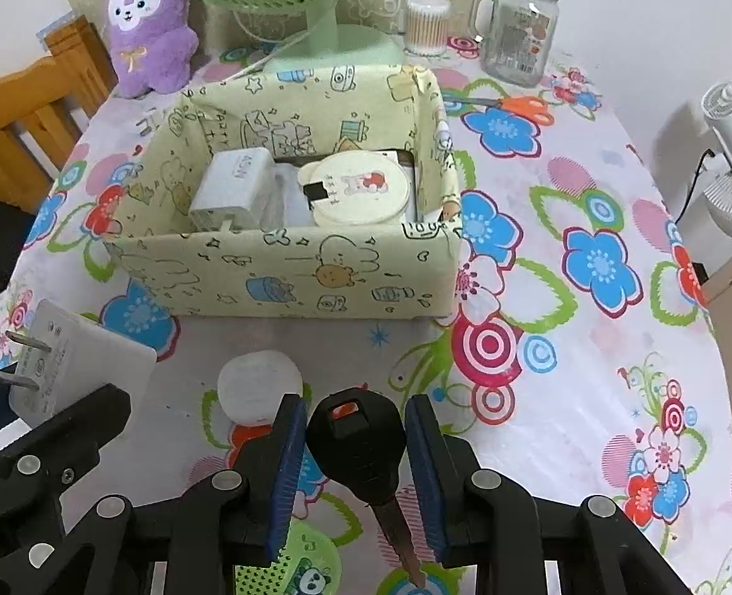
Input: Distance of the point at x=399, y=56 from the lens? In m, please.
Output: ~0.409m.
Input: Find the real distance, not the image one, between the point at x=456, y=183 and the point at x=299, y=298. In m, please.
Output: ~0.110m.
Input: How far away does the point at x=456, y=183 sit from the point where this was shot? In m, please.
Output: ~0.187m.
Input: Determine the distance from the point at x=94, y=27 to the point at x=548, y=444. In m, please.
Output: ~0.756m.
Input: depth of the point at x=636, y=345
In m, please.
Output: ~0.245m.
